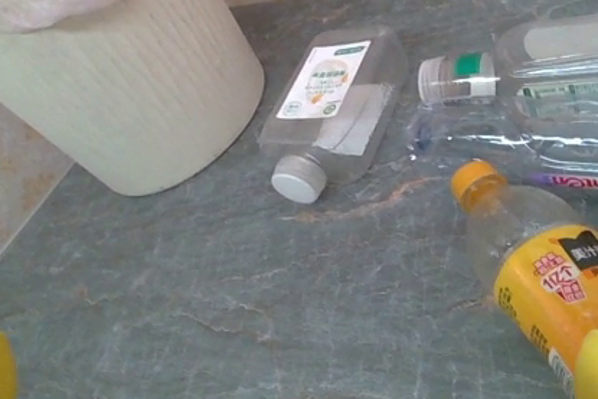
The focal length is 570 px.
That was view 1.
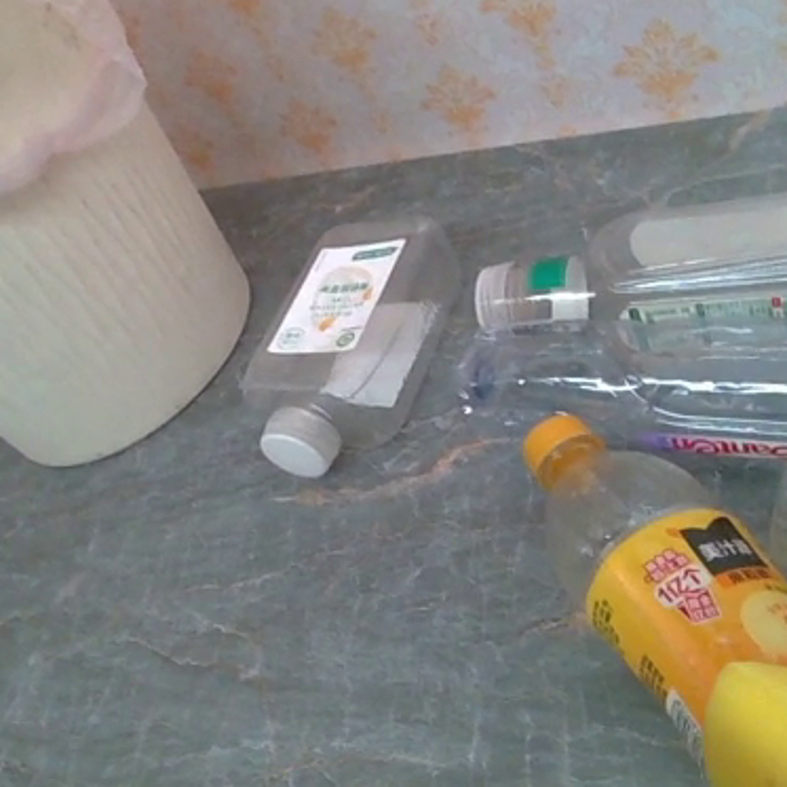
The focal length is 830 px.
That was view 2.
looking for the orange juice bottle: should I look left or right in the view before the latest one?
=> right
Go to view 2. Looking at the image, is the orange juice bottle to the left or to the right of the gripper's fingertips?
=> right
